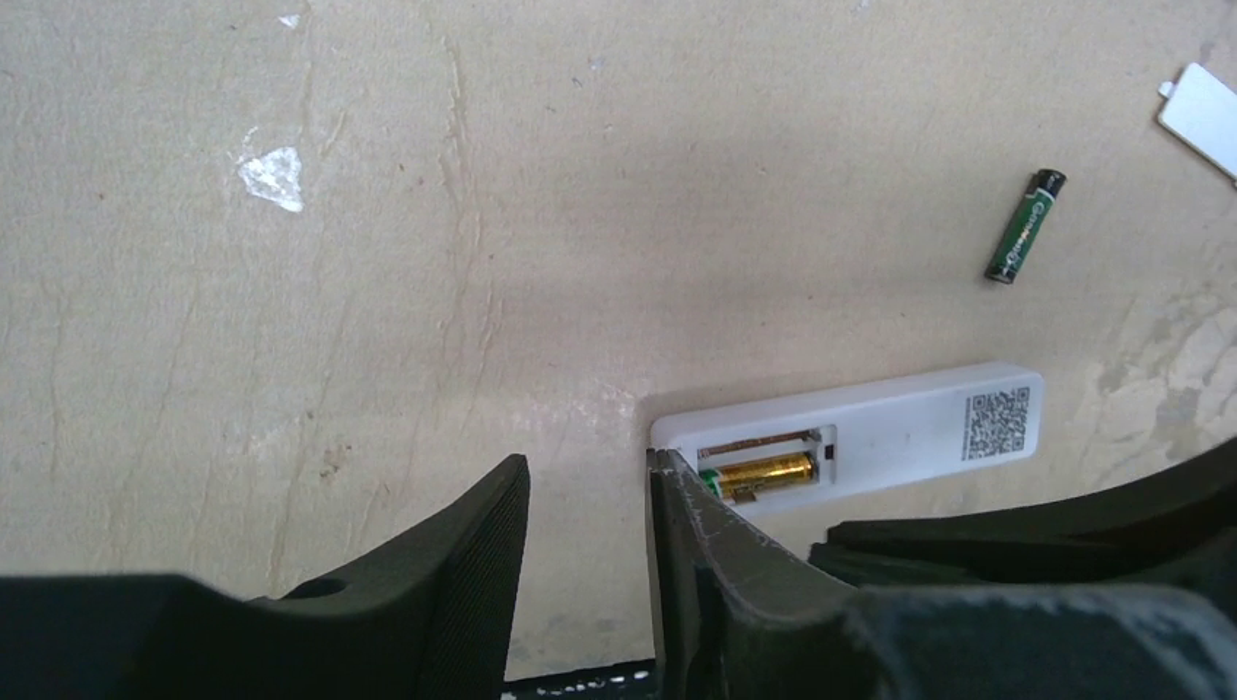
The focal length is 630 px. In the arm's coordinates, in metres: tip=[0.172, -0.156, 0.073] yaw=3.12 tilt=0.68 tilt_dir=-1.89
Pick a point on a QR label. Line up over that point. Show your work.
QR label: at (994, 409)
Where the gripper would land: (557, 390)
Offset right in the picture ≈ 0.158 m
Offset up in the picture ≈ -0.010 m
Picture right, in the arm's axes = (cos(yaw), sin(yaw)) = (cos(3.12), sin(3.12)) = (-1.000, 0.022)
Picture up, in the arm's axes = (-sin(yaw), cos(yaw)) = (-0.022, -1.000)
Move = offset right * picture right + offset up * picture up = 0.158 * (-1.000, 0.022) + (-0.010) * (-0.022, -1.000) = (-0.158, 0.013) m
New position = tip + move = (0.172, -0.156) + (-0.158, 0.013) = (0.014, -0.143) m
Length of the move = sqrt((-0.158)^2 + 0.013^2) = 0.159 m
Lined up already (within 0.02 m)? 0.159 >= 0.02, so no
